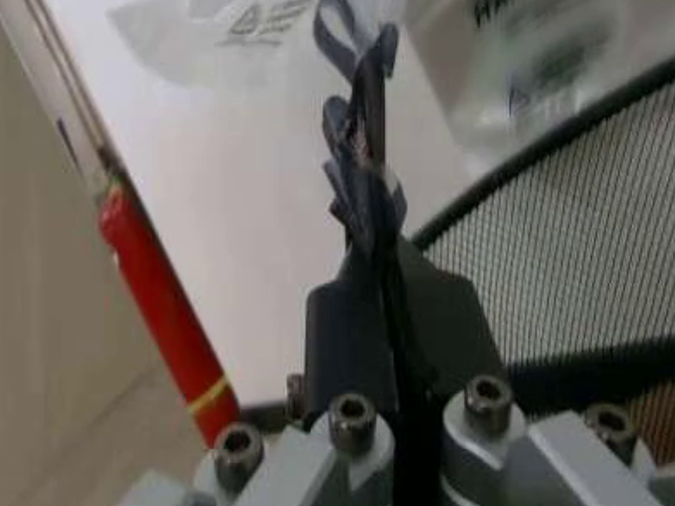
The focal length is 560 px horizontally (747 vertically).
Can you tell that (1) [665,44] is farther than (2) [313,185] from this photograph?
No

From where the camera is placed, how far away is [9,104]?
211.3cm

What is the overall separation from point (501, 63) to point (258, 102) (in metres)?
0.332

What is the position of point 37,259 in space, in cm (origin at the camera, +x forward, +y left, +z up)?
(210.9, 116.3, -2.1)

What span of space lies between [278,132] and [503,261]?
296mm

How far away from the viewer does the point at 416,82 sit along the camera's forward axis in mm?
533

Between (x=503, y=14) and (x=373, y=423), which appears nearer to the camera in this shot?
(x=373, y=423)

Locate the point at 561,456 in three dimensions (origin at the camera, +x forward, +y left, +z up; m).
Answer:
(0.075, -0.030, -0.020)

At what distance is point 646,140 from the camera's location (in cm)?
42.0

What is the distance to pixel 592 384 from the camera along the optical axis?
1.674ft

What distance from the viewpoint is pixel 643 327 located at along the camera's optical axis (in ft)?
1.578

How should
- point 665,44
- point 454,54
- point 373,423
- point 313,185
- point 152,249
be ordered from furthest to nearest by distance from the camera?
point 152,249
point 313,185
point 454,54
point 665,44
point 373,423

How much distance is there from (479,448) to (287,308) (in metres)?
0.725

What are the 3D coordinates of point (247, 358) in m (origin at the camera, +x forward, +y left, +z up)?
(0.943, 0.154, -0.134)

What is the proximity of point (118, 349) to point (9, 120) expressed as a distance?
2.591 ft

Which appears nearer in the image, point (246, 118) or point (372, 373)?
point (372, 373)

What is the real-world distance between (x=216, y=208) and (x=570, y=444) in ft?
2.604

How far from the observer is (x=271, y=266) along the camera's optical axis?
795 mm

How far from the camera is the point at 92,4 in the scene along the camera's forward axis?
84.8cm

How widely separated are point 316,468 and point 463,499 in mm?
28

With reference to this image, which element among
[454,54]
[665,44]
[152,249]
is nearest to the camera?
[665,44]

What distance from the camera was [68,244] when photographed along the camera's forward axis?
218.1 cm

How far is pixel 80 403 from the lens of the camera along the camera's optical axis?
214.0 centimetres
